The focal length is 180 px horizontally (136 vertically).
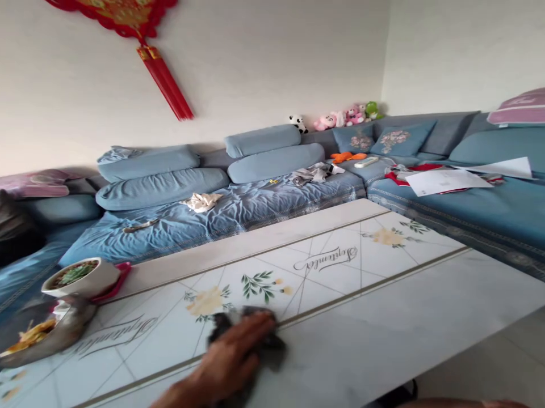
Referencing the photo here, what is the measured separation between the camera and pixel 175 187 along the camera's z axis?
1.420m

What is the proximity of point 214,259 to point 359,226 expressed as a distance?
21.80 inches

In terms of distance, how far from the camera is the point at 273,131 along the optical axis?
4.623 feet

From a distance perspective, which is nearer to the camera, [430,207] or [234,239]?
[234,239]

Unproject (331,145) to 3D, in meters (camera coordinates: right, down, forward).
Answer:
(0.567, -0.735, 1.621)

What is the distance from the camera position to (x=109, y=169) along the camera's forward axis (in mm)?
1397

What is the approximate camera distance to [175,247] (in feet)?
3.567

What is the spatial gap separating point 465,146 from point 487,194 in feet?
1.993

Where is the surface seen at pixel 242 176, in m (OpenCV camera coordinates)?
(-0.243, -0.304, 1.505)

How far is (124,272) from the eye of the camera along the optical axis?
688 millimetres

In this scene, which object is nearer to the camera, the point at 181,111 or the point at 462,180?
the point at 462,180

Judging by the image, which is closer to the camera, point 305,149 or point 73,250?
point 73,250

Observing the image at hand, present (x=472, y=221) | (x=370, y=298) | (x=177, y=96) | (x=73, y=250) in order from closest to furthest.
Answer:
(x=370, y=298)
(x=472, y=221)
(x=73, y=250)
(x=177, y=96)

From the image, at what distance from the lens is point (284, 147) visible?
4.794ft

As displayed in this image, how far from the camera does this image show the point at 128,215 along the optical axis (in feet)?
4.682

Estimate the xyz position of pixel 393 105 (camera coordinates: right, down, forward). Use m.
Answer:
(1.157, -1.248, 1.580)

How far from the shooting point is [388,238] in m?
0.565

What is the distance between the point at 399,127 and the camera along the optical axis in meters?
1.417

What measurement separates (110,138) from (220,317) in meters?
1.794

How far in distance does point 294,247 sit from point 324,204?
617 mm

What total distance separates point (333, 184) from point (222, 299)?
3.241 feet

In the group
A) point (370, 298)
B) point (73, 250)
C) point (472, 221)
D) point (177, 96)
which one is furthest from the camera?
point (177, 96)

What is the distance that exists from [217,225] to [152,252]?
42.4 cm
